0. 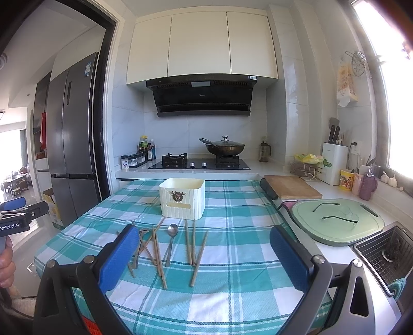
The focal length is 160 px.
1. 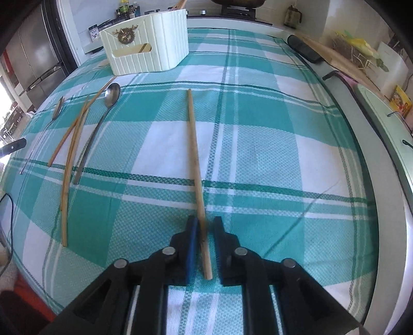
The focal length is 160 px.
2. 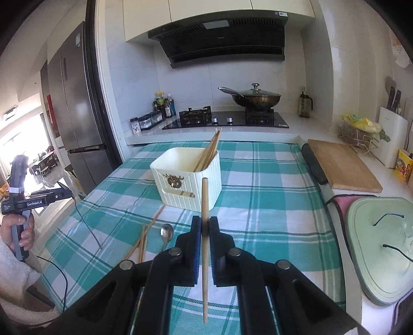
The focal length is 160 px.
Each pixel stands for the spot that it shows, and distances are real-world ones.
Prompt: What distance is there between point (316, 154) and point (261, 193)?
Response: My estimate is 10.1 inches.

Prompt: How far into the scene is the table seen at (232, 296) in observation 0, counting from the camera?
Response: I'd estimate 10.2 inches.

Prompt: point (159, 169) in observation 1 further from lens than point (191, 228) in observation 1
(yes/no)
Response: yes

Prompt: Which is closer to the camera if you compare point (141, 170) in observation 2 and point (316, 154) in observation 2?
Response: Point (316, 154) in observation 2 is nearer the lens.

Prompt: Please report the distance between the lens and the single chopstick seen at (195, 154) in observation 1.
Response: Close to 6.3 inches.

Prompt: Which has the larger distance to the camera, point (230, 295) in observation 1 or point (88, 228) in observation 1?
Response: Point (88, 228) in observation 1, it's more distant.

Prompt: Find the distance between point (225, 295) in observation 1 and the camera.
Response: That's 3.9 inches.

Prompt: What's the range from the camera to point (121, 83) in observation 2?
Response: Maybe 32.1 inches.

